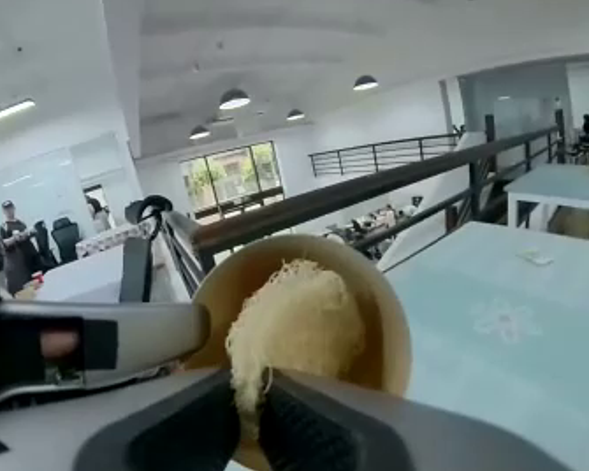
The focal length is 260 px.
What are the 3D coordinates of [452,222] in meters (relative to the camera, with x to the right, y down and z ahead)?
(2.461, -0.208, 3.905)

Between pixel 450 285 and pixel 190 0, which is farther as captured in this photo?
pixel 190 0

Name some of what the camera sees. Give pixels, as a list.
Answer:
- brown bowl (385,329)

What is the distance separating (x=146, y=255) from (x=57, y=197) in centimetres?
442.9

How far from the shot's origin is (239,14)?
10.858ft

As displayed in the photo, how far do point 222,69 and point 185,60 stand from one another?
0.82 m

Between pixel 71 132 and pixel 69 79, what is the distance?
89.2 centimetres

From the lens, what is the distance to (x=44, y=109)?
2976 mm

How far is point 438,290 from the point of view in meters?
0.64

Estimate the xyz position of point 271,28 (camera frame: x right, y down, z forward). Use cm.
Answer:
(-29.6, -357.8, 393.1)

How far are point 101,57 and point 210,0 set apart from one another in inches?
72.93

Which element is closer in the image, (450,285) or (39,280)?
(450,285)

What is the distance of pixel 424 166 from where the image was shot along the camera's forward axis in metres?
1.09

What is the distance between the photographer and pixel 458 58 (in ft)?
14.14

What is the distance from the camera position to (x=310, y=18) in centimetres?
389.8

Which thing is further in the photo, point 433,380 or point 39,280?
point 39,280

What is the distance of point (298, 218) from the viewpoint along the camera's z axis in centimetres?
77.7

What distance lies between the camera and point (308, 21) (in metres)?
4.00
